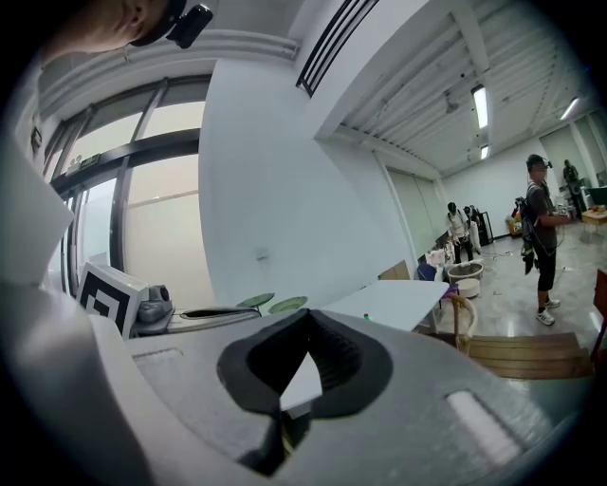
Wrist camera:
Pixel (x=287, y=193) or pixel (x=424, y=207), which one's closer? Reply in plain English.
Pixel (x=287, y=193) is the nearer one.
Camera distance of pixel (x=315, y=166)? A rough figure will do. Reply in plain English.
Somewhere near 136 cm.
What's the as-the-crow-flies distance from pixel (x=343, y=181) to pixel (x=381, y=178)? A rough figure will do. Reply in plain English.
roughly 83 cm
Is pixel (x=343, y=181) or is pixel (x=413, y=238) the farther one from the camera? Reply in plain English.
Pixel (x=413, y=238) is deeper.
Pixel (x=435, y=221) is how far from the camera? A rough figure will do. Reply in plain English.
Looks like 298 cm.
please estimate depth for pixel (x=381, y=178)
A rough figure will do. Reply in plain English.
About 187 cm.
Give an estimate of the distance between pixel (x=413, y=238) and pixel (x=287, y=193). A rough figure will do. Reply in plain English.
They're about 239 cm apart.
